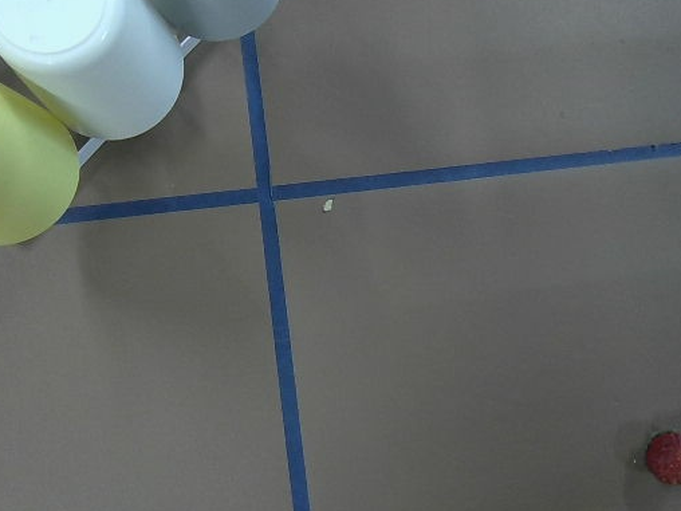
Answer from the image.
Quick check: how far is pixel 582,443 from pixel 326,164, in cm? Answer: 23.9 cm
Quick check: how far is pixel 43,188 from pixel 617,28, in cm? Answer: 38.0 cm
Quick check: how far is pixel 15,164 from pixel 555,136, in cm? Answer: 32.3 cm
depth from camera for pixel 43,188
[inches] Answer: 11.3 in
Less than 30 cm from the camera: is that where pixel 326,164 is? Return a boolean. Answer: false
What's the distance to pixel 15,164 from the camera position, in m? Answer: 0.261 m
